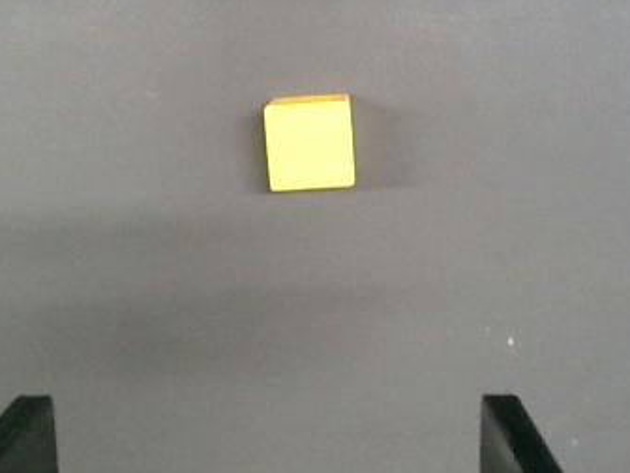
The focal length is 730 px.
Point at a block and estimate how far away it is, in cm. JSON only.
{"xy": [308, 141], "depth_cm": 41.6}
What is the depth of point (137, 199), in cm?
47.3
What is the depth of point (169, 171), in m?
0.469
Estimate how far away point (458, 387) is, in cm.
48.4
